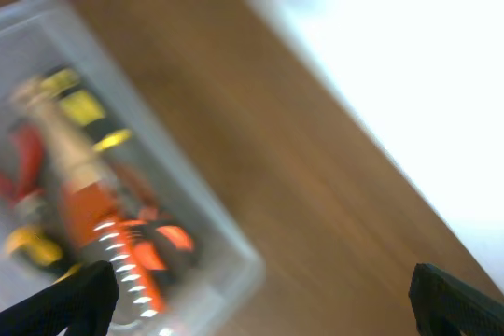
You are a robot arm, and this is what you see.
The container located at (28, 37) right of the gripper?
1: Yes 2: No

2

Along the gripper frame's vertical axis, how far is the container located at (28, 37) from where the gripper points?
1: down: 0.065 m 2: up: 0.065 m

2

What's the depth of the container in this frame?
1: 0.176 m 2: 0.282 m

2

